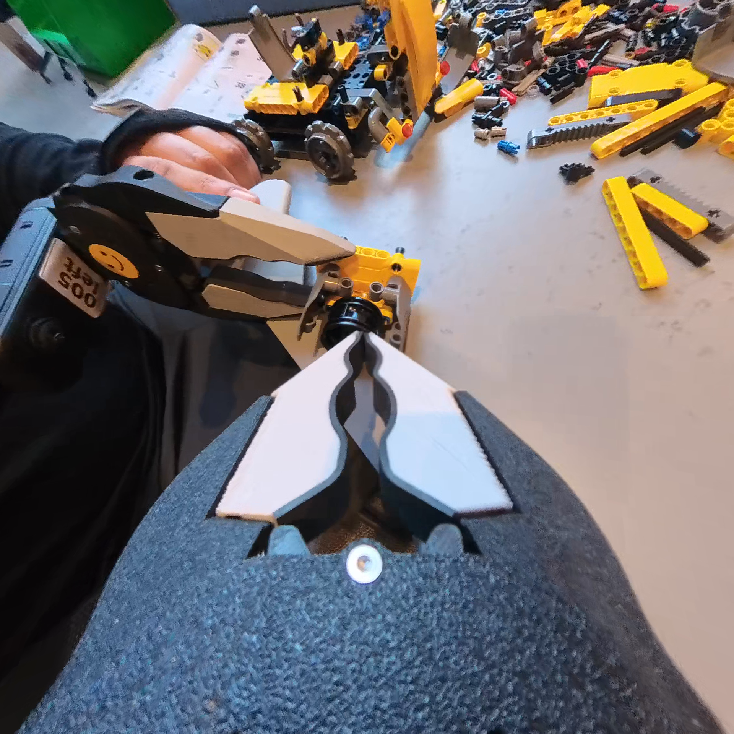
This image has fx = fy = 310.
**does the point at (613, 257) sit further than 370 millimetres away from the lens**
nope

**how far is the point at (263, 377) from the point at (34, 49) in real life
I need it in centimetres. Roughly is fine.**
530

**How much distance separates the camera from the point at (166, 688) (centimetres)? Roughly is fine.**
4

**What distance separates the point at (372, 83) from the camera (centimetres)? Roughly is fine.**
24

